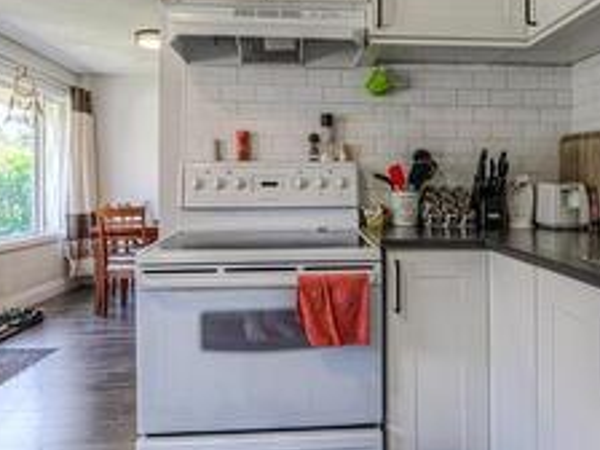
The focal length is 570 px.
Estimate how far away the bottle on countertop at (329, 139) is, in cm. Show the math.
Opposite edges: (326, 111), (330, 160)
Real span ≈ 20.2 cm
Apparent span = √((330 - 326)² + (160 - 111)²) = 49 px
Depth = focal length × real span / apparent span = 570 × 20.2 / 49 = 235.0 cm
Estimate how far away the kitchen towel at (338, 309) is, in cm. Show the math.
Opposite edges: (334, 271), (334, 347)
Real span ≈ 21.8 cm
Apparent span = 347 - 271 = 76 px
Depth = focal length × real span / apparent span = 570 × 21.8 / 76 = 163.5 cm
